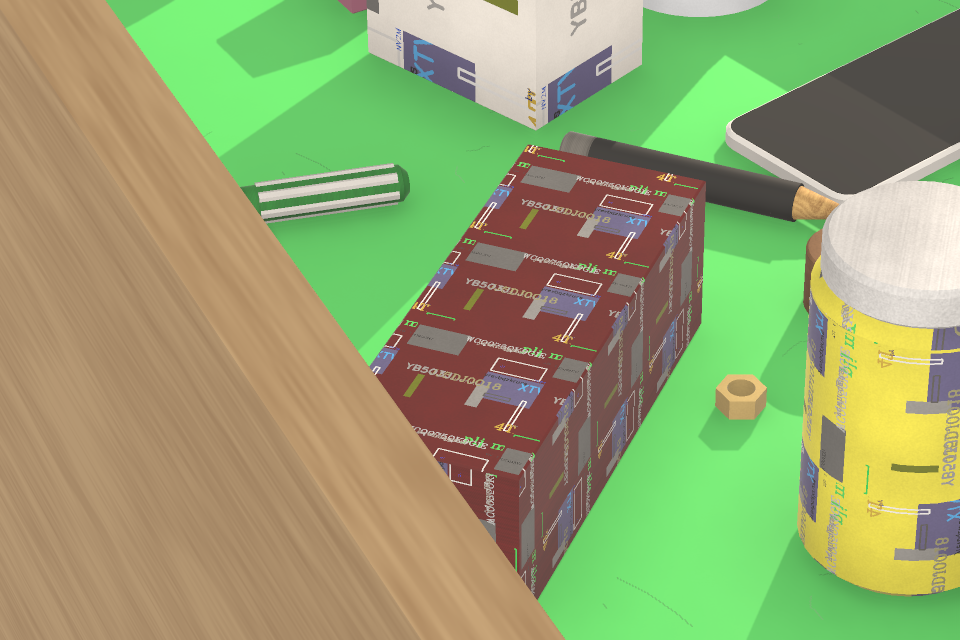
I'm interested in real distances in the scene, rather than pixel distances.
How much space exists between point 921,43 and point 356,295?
286 millimetres

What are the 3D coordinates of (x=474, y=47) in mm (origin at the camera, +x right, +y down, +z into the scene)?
(-2, -111, 1381)

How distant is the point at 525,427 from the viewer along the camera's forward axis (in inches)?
43.84

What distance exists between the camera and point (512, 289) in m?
1.177

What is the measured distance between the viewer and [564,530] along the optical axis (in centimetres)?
115.5

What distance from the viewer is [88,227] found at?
0.651 metres

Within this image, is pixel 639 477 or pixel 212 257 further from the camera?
pixel 639 477

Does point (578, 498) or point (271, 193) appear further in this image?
point (271, 193)

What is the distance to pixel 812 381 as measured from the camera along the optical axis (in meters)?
1.115

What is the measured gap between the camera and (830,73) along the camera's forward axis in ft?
4.586

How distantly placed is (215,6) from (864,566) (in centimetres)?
46.6

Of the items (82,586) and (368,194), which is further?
(368,194)

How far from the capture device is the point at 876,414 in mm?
1094

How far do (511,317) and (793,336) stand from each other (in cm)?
14.6

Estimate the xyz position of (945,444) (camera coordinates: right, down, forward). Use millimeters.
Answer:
(151, 40, 1097)

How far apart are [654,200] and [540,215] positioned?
42 millimetres

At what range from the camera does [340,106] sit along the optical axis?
1.397m

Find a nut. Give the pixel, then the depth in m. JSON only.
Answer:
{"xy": [740, 397], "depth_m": 1.219}

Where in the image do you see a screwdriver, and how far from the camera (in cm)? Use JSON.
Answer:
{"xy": [329, 192], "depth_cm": 132.3}
